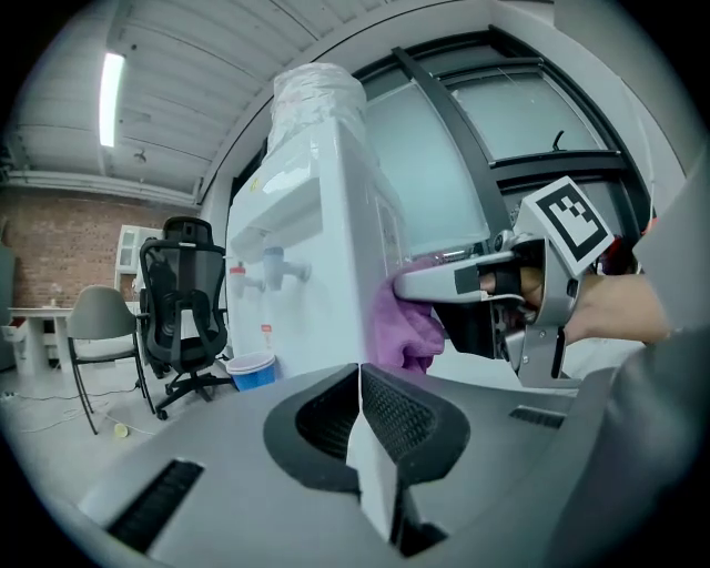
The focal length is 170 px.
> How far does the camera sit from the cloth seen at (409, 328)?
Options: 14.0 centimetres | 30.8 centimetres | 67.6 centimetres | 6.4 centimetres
14.0 centimetres
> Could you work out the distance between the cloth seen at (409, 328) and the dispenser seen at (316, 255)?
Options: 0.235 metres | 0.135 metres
0.135 metres
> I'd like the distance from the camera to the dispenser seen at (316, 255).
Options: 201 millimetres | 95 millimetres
201 millimetres
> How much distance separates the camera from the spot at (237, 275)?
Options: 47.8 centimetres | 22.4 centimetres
22.4 centimetres
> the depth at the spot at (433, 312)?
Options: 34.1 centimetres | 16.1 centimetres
16.1 centimetres
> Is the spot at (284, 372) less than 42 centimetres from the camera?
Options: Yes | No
Yes
